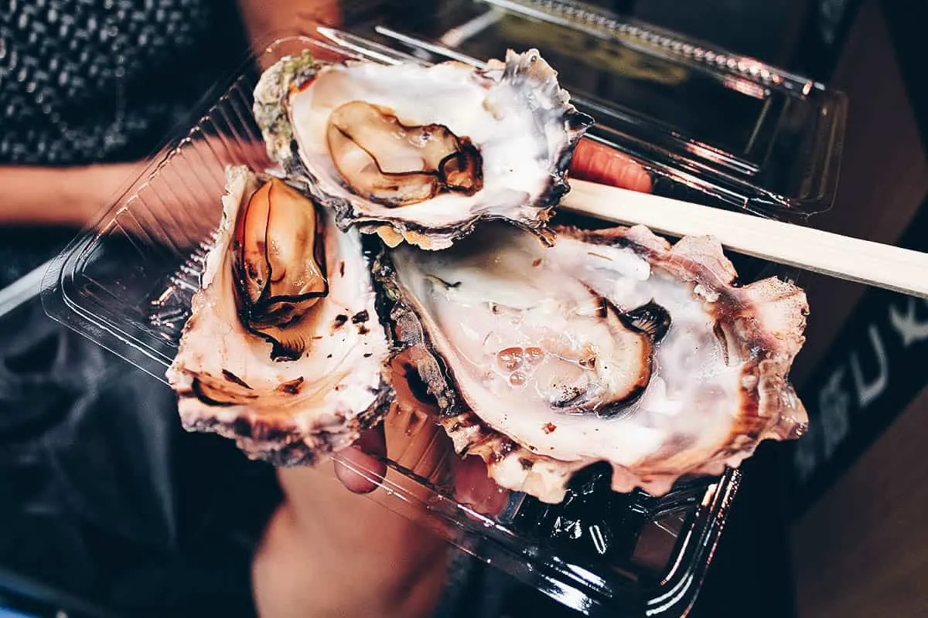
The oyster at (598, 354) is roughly 8.7 cm across.
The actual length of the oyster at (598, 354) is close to 12.5 cm.
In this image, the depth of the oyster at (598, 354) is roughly 28.2 cm.
